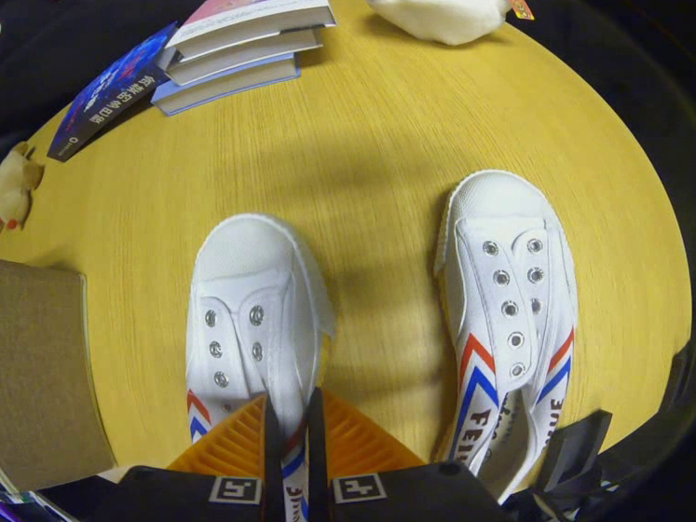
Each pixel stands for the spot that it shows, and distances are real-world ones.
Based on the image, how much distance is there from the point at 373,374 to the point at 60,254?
0.406m

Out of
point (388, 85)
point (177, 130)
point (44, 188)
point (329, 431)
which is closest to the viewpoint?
point (329, 431)

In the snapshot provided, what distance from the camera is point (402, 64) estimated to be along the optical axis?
24.2 centimetres

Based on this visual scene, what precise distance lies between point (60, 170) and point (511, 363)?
0.603 meters

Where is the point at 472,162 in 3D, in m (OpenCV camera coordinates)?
(0.096, -0.084, 0.206)

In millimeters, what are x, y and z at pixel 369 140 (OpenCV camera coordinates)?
(20, -109, 225)

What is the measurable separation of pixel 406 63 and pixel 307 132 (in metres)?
0.141

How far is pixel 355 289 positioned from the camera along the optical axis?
0.199 m

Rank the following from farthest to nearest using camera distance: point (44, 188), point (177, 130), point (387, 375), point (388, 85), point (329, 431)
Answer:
point (44, 188), point (177, 130), point (388, 85), point (387, 375), point (329, 431)

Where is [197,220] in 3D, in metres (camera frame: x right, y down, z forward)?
(-0.126, -0.041, 0.234)

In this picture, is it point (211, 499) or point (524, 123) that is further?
point (524, 123)

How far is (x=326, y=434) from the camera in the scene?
0.092 metres

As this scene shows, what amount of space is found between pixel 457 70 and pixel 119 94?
1.238ft

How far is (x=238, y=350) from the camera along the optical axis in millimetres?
130

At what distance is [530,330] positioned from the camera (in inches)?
4.63

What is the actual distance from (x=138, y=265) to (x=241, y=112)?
0.200 metres

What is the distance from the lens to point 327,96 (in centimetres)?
24.5

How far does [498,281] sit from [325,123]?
0.198 metres

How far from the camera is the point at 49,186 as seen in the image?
0.301 m

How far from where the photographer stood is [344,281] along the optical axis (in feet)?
0.661

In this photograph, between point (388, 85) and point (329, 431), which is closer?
point (329, 431)

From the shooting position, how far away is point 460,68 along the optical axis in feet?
0.758

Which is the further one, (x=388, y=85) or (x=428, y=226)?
(x=388, y=85)
